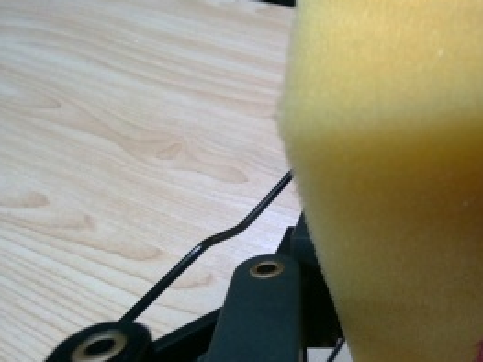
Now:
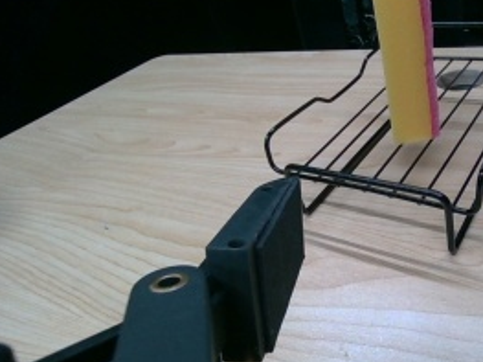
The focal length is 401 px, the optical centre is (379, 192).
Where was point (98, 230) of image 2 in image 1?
out of view
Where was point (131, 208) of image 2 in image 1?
out of view
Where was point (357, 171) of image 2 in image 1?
hidden
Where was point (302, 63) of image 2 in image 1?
[236, 25]
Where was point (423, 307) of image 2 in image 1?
out of view
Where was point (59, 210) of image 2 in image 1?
out of view
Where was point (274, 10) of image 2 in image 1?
out of view
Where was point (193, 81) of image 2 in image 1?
[61, 27]
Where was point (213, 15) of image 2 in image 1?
out of view
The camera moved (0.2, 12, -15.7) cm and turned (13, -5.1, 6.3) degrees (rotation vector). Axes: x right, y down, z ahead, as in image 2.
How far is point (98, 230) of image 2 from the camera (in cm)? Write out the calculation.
Match in image 1: out of view, so can't triangulate
Estimated depth ~ 31.2 cm
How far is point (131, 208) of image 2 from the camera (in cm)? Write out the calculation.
Match in image 1: out of view, so can't triangulate
Estimated depth ~ 32.7 cm
